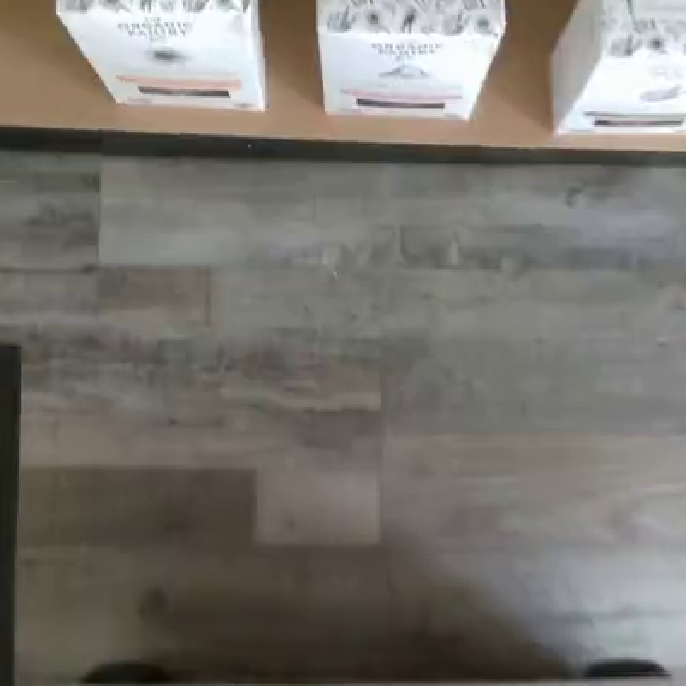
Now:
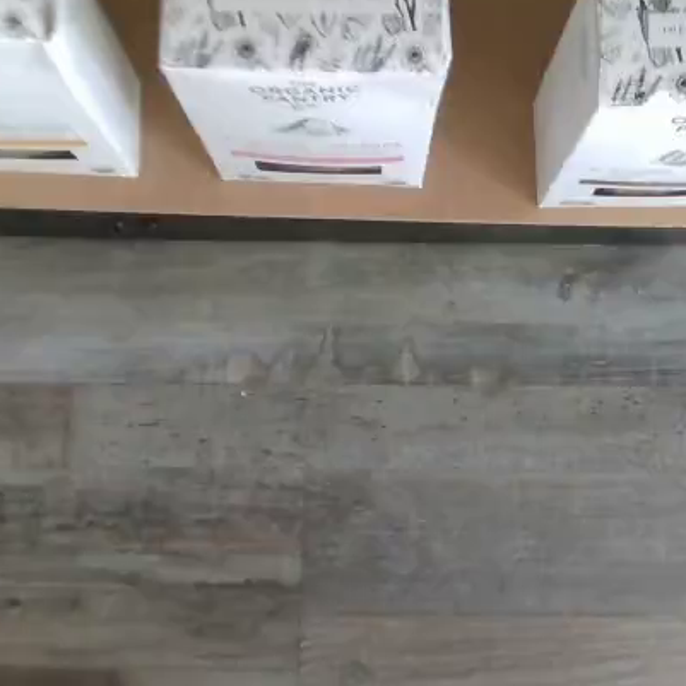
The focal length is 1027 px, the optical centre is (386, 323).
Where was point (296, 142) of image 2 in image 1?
[392, 84]
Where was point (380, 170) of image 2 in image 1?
[444, 105]
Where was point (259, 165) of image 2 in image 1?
[358, 101]
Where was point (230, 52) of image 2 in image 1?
[363, 20]
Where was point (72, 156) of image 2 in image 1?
[227, 94]
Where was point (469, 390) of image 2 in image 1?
[500, 274]
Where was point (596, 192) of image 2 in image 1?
[595, 122]
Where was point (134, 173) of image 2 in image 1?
[263, 108]
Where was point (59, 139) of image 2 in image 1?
[223, 82]
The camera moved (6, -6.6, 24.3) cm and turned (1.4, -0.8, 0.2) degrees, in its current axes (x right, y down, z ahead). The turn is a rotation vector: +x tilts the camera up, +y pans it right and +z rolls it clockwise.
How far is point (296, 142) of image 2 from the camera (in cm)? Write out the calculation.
Same point in image 1: (392, 84)
Lens distortion: small
Without the rotation = (392, 84) rotated by (-1.4, 0.8, -0.2) degrees = (405, 110)
Disparity in x = 405 - 296 = 109 px
Pixels from centre = 405 - 386 = 19 px
Depth = (focal length * move right - pixels from centre * move ahead) / disparity = (1027 * 6 - 19 * 24.3) / 109 = (6162 - 461.7) / 109 = 5700.3 / 109 = 52.3 cm
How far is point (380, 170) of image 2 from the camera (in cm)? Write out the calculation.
Same point in image 1: (444, 105)
Lens distortion: small
Without the rotation = (444, 105) rotated by (-1.4, 0.8, -0.2) degrees = (457, 131)
Disparity in x = 457 - 380 = 77 px
Pixels from centre = 457 - 386 = 71 px
Depth = (focal length * move right - pixels from centre * move ahead) / disparity = (1027 * 6 - 71 * 24.3) / 77 = (6162 - 1725.3) / 77 = 4436.7 / 77 = 57.6 cm
